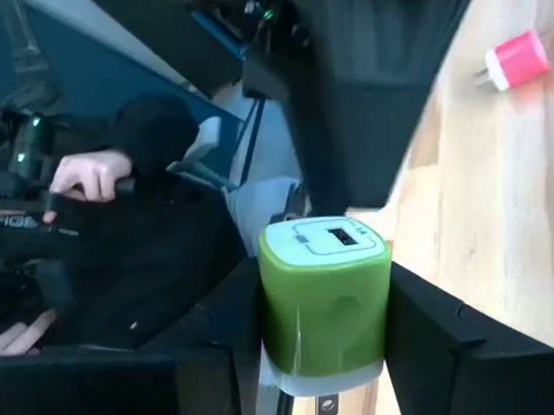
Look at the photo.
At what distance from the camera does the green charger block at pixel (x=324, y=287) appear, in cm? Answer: 8.0 cm
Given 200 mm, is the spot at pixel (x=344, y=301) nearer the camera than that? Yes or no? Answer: yes
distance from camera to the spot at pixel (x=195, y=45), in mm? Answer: 2885 mm
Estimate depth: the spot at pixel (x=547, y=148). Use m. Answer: 0.268 m
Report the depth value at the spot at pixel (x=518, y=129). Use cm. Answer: 28.9 cm
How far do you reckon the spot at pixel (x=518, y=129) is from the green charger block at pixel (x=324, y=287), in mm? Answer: 288 mm
